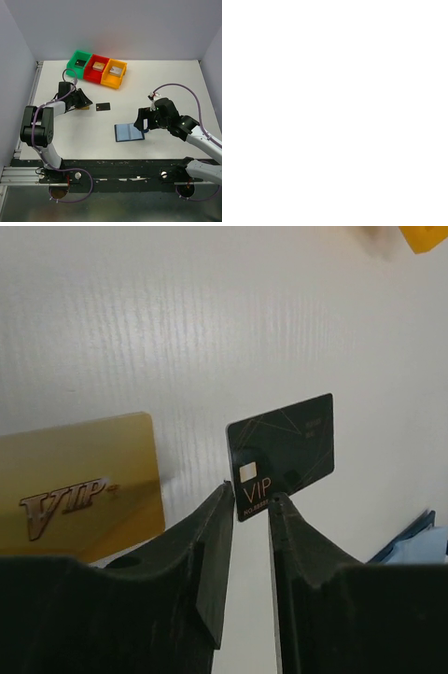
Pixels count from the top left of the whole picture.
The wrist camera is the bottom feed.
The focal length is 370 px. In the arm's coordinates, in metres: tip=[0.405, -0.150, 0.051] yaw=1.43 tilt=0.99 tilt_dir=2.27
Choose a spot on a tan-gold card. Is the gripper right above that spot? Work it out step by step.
Tan-gold card: pixel (60, 483)
Where the gripper would land: (204, 485)
Gap right in the image ≈ -0.062 m
Gap up in the image ≈ 0.014 m
Image right, in the arm's axes = (cos(yaw), sin(yaw)) = (cos(1.43), sin(1.43)) = (0.140, 0.990)
Image up, in the arm's axes = (-sin(yaw), cos(yaw)) = (-0.990, 0.140)
Move = gap right · image right + gap up · image up = -0.062 · (0.140, 0.990) + 0.014 · (-0.990, 0.140) = (-0.023, -0.059) m
Goal = tip + move = (0.405, -0.150) + (-0.023, -0.059) = (0.382, -0.209) m
Length of the move = √((-0.023)² + (-0.059)²) = 0.063 m
Lined up (within 0.02 m)? 0.063 ≥ 0.02, so no
